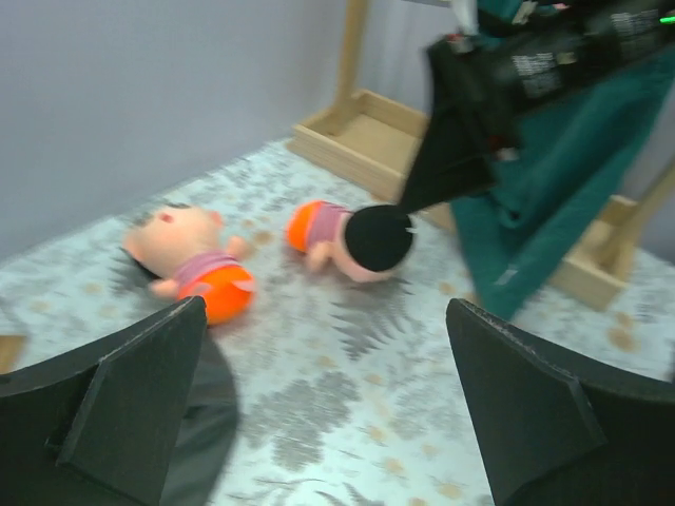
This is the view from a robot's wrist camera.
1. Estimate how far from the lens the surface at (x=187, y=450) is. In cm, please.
37.3 cm
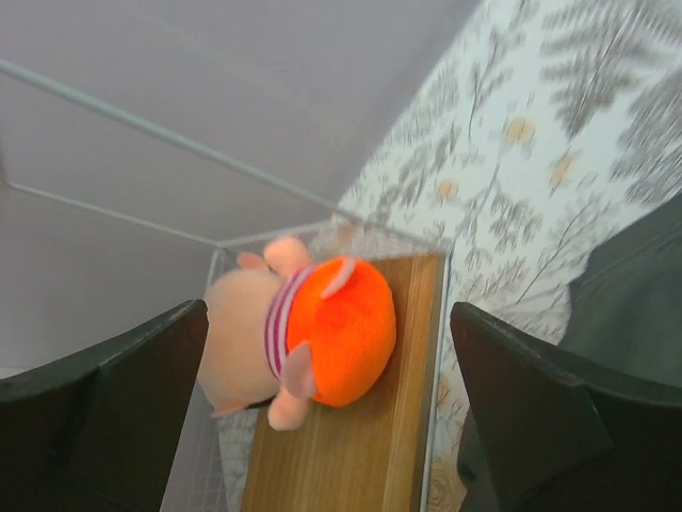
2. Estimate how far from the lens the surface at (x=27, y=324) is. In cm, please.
39.4 cm
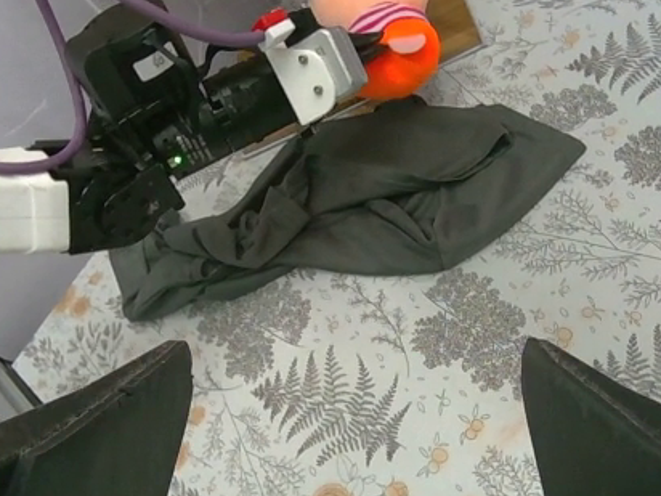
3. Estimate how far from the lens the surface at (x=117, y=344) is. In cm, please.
69.6 cm
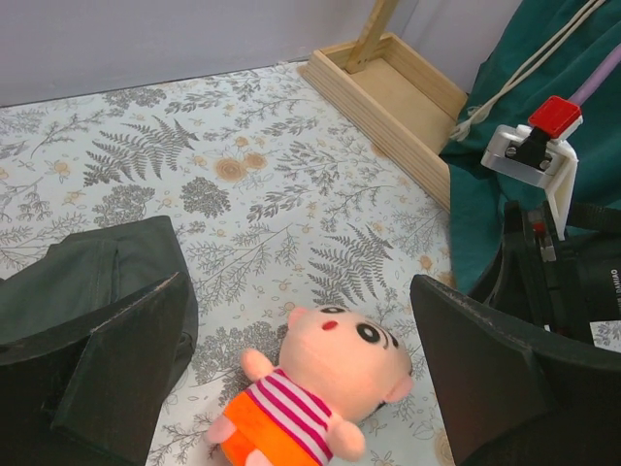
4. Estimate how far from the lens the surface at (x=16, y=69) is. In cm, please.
44.2 cm
